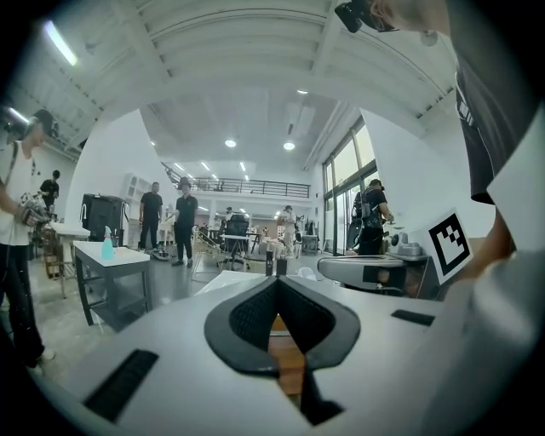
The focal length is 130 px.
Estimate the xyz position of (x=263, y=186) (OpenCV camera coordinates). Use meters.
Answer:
(-0.576, -1.552, 6.574)

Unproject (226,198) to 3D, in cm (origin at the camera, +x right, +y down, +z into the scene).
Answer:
(-238.8, -85.3, 619.2)

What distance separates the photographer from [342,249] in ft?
13.27

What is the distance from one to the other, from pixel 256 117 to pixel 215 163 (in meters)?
3.67

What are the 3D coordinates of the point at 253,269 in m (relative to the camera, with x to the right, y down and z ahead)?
(-0.413, 1.043, 2.368)

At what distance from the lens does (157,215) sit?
2411 mm

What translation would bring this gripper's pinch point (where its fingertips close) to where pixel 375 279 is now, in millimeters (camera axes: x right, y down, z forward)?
(106, 19, 4)

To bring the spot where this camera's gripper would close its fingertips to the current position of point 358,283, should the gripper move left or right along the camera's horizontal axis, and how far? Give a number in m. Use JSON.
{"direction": "right", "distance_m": 0.088}

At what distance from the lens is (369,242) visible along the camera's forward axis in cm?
158.6

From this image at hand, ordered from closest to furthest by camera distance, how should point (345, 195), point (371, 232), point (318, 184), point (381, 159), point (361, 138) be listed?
point (371, 232)
point (381, 159)
point (361, 138)
point (345, 195)
point (318, 184)

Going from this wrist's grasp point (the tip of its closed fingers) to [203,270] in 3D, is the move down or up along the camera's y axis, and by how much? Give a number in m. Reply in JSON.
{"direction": "down", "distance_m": 0.914}

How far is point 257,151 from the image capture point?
635.3 cm

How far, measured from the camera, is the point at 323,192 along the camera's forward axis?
227.21 inches

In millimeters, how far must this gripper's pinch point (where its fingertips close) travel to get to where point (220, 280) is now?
684

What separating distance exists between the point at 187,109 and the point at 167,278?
6114 mm

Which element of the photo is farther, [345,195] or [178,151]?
[178,151]

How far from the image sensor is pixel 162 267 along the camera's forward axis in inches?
68.17

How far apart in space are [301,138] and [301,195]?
275.6cm

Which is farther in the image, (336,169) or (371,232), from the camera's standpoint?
(336,169)

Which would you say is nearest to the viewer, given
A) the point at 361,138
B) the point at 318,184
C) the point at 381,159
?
the point at 381,159

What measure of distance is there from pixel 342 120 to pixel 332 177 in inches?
88.95

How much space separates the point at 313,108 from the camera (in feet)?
11.97

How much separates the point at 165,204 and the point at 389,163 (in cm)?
653.9

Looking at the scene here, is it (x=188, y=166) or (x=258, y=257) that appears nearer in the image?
(x=258, y=257)

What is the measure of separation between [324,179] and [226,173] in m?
5.29

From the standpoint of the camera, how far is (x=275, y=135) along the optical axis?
536.0cm

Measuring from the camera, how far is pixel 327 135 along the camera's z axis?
4.32 metres
